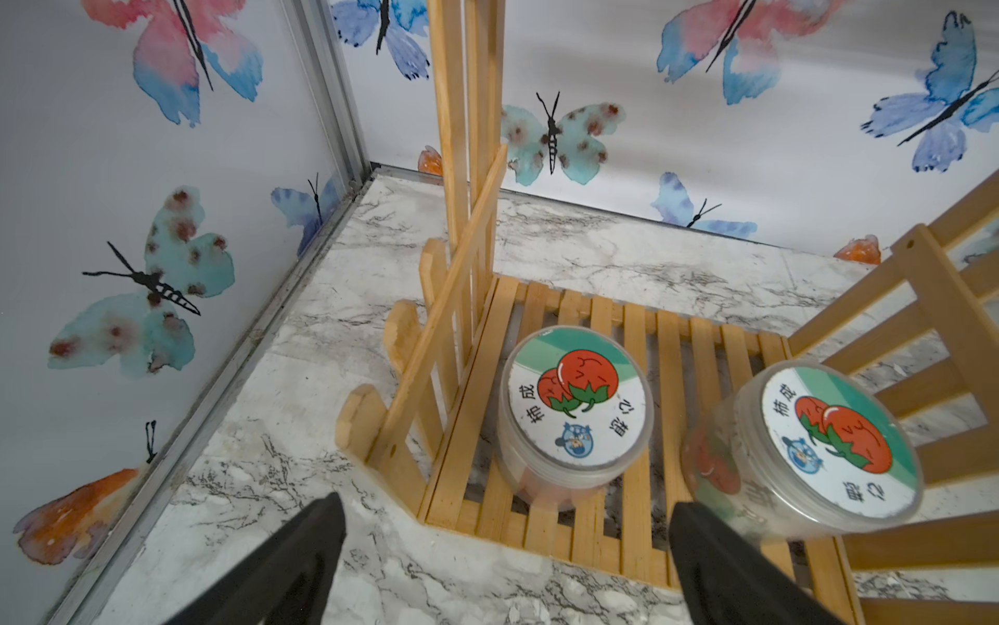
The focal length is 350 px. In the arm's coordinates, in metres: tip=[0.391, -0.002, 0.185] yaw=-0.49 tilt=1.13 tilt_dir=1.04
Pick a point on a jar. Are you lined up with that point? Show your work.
Jar: at (799, 461)
Spot straight below the gripper: (484, 571)
Gap right in the image ≈ 0.150 m
Gap up in the image ≈ 0.035 m
Image right, in the arm's axes = (cos(yaw), sin(yaw)) = (cos(-0.49), sin(-0.49)) = (0.882, -0.471)
Image up, in the arm's axes = (-sin(yaw), cos(yaw)) = (0.471, 0.882)
Move = gap right * image right + gap up * image up = 0.150 * (0.882, -0.471) + 0.035 * (0.471, 0.882) = (0.149, -0.040) m
New position = tip + move = (0.391, -0.002) + (0.149, -0.040) = (0.540, -0.042) m
Distance to move = sqrt(0.149^2 + (-0.040)^2) = 0.154 m
Lined up (within 0.02 m)? 0.154 >= 0.02, so no
